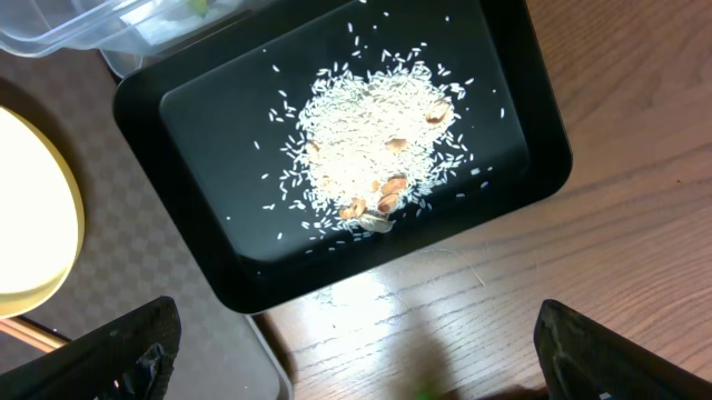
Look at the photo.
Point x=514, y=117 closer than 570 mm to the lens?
Yes.

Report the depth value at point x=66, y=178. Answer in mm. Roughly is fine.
About 273 mm.

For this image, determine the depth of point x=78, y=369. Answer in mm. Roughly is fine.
About 70 mm.

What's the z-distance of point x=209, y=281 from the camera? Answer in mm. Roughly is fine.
About 265 mm.

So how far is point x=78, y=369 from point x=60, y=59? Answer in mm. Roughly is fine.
About 289 mm.

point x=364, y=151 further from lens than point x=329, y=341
No.

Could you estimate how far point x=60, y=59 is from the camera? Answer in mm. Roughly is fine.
About 265 mm.

